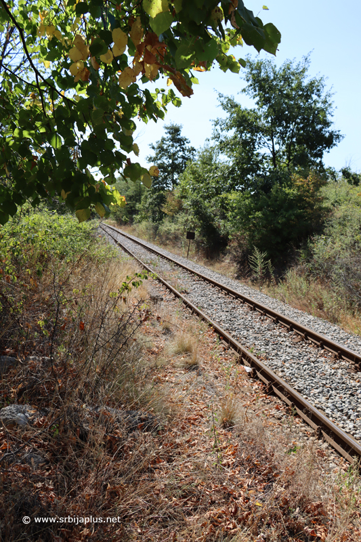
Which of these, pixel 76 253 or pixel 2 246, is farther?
pixel 76 253

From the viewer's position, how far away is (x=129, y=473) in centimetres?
239

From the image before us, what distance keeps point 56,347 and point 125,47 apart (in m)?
2.94

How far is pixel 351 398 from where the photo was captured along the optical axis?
4.57 metres

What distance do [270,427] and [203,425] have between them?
3.10ft

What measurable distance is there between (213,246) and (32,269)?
1604 centimetres

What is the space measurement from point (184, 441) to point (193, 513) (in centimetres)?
74

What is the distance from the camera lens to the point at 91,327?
147 inches

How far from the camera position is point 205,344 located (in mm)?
6074

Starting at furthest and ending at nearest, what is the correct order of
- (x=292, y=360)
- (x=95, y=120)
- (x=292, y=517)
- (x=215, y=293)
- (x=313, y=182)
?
(x=313, y=182) → (x=215, y=293) → (x=292, y=360) → (x=292, y=517) → (x=95, y=120)

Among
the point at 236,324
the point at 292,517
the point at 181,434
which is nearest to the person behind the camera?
the point at 292,517

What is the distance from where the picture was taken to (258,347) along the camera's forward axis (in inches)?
243

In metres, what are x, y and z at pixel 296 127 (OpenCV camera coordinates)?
(7.17, -8.86, 18.34)

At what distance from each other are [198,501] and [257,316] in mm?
6013

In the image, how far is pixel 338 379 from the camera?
508cm

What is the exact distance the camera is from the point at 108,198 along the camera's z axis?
2.00 m

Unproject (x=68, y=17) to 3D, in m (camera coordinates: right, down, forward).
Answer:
(-0.92, -2.08, 2.45)

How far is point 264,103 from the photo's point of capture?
18.3m

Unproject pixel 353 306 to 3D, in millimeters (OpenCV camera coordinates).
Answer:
(5253, 1077, 9031)

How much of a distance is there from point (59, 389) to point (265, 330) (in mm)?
5383

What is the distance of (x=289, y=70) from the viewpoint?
17781mm

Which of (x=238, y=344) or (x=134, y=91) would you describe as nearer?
(x=134, y=91)

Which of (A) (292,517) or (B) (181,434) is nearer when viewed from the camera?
(A) (292,517)
